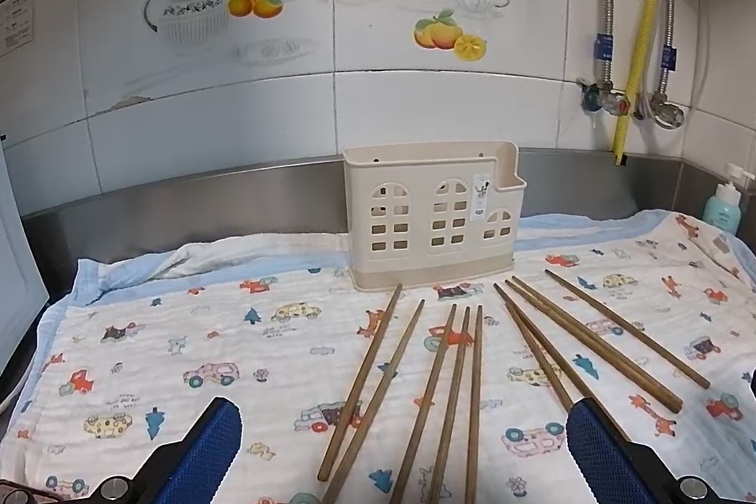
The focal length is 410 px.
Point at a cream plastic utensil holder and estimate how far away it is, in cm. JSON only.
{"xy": [433, 218], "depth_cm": 40.6}
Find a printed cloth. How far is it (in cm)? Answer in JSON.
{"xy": [241, 348], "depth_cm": 35.4}
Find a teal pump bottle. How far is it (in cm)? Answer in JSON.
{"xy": [721, 204], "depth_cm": 50.5}
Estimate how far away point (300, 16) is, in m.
0.390
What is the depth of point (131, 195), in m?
0.420
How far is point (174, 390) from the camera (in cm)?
30.3
